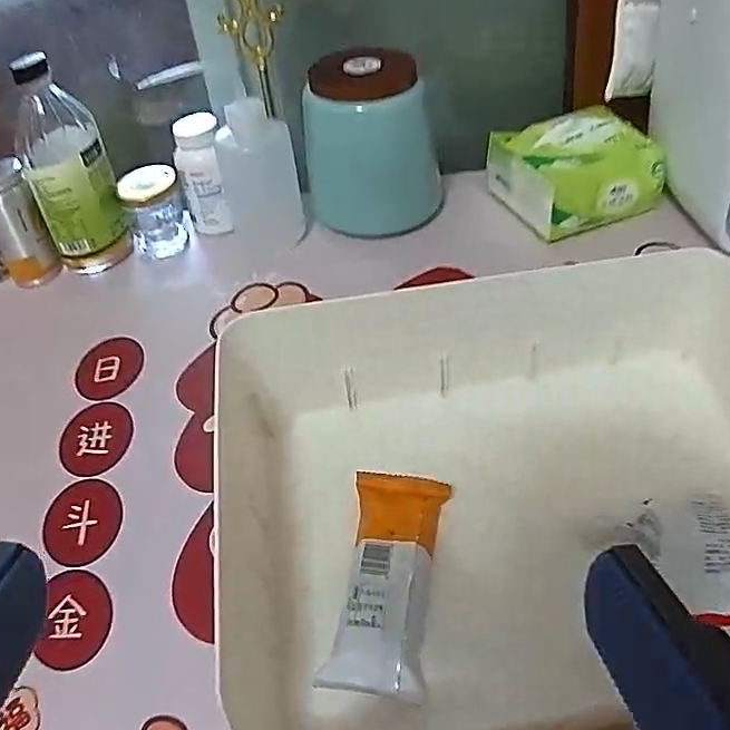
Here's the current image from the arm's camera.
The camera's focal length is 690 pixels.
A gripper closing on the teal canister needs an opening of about 4.0 inches.
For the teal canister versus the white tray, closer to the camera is the white tray.
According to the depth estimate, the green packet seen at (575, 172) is 19.6 inches from the camera.
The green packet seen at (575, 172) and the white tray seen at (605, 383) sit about 7.2 inches from each other.
